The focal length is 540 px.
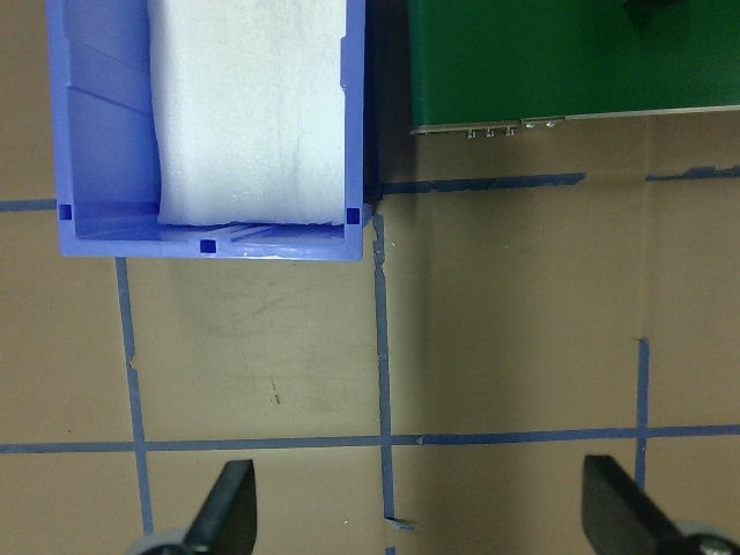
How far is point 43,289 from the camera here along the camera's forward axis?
19.86 inches

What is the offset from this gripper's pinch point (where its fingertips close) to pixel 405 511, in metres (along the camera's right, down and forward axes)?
(0.019, 0.169, 0.364)

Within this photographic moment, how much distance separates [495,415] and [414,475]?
0.10m

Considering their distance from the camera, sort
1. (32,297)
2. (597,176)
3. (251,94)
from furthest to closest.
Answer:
(32,297) → (597,176) → (251,94)

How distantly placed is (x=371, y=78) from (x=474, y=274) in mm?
196

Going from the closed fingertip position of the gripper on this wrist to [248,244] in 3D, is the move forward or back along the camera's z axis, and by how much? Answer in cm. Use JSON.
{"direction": "forward", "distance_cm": 19.0}

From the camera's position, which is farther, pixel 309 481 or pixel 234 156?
pixel 309 481

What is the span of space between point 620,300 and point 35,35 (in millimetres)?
574

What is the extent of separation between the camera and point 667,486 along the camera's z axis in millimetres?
511

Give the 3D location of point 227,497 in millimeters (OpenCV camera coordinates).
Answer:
(-34, 50, 124)

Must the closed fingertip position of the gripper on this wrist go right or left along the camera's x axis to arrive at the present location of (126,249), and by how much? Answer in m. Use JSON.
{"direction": "left", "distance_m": 0.176}

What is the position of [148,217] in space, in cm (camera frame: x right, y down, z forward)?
(-18.7, -5.1, 44.6)

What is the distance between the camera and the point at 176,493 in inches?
20.89

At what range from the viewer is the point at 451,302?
1.614ft

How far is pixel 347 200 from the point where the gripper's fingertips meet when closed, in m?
0.22

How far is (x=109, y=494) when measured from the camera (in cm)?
53.3

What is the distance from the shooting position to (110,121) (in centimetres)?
39.0

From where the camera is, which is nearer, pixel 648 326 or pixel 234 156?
pixel 234 156

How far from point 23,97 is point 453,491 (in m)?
0.54

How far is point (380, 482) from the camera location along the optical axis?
1.708 feet

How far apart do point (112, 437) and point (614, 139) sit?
1.784ft

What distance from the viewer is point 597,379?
49.8cm

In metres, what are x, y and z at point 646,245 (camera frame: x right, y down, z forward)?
(0.244, -0.030, 0.478)

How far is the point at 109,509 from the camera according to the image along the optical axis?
1.758 ft

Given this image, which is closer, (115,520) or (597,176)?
(597,176)

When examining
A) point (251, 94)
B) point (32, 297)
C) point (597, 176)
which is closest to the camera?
point (251, 94)

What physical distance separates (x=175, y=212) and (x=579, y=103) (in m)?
0.33
